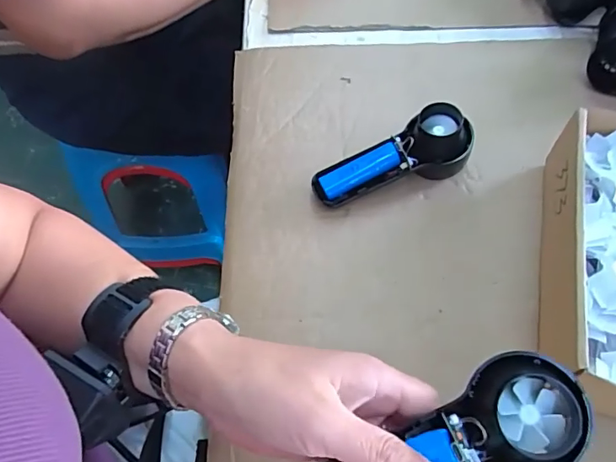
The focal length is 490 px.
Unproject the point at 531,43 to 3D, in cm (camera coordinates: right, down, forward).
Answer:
(25.6, -21.5, 54.9)

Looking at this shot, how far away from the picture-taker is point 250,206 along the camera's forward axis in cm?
44.4

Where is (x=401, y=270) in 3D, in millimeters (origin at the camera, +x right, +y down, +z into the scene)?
(80, 33, 411)

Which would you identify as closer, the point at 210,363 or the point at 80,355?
the point at 210,363

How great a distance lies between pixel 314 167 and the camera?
46.5 cm

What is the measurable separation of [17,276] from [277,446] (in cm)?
19.7

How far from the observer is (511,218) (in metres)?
0.428

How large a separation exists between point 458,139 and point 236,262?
0.217 meters

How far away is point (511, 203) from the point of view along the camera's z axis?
438mm

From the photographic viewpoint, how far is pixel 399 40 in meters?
0.564

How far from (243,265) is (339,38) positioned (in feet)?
1.011

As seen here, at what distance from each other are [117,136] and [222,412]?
0.607m

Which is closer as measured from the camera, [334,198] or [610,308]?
[610,308]

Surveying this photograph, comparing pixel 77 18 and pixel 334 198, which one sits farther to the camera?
pixel 77 18

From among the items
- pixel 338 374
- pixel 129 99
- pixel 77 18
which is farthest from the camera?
pixel 129 99

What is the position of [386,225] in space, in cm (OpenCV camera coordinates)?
(7.1, -0.5, 43.5)

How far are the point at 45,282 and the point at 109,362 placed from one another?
6.7 centimetres

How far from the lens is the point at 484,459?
9.84 inches

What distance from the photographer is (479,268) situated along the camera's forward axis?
0.405m

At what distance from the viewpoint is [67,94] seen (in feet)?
2.264

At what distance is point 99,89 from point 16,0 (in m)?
0.199

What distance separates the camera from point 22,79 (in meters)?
0.671

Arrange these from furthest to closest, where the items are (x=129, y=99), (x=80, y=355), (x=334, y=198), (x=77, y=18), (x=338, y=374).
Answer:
(x=129, y=99), (x=77, y=18), (x=334, y=198), (x=80, y=355), (x=338, y=374)
